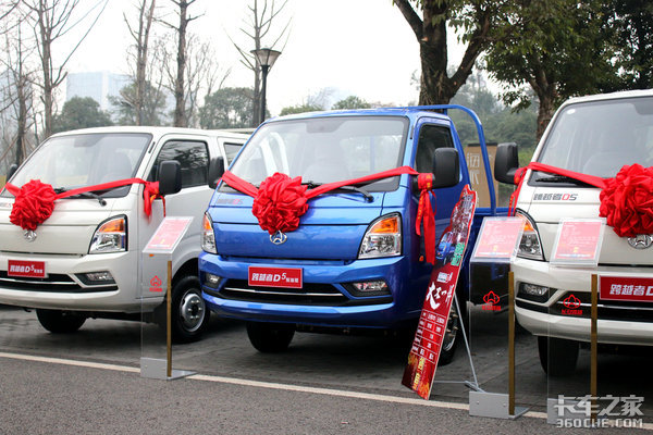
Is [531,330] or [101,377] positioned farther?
[101,377]

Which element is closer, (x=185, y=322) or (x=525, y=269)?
(x=525, y=269)

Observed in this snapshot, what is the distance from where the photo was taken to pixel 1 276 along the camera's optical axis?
24.2ft

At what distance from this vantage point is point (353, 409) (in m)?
5.14

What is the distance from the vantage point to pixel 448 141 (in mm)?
7277

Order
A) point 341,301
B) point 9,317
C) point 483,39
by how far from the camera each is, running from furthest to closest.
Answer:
point 483,39 → point 9,317 → point 341,301

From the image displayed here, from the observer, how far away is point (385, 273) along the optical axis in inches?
226

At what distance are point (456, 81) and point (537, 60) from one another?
8220 mm

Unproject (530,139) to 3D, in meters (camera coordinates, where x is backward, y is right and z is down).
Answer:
(-45.12, 11.92, -4.55)

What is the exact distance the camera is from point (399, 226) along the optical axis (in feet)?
19.2

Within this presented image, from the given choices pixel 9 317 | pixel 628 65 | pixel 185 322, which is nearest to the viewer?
pixel 185 322

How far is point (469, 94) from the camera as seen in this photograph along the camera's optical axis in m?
76.2

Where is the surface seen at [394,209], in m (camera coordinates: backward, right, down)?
(-5.89, 0.52, -0.06)

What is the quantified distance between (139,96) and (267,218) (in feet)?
66.7

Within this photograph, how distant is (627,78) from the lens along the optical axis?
23812 millimetres

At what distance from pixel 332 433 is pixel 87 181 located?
4135 mm

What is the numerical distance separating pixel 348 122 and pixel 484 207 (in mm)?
1879

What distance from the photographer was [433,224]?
6.03 m

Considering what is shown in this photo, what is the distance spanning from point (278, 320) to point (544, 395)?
2057mm

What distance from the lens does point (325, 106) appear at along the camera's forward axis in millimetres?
45969

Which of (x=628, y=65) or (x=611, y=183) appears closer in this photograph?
(x=611, y=183)

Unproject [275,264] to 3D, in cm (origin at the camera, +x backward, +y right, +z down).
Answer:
(-607, -40, 37)

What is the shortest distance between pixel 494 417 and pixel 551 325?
0.69m
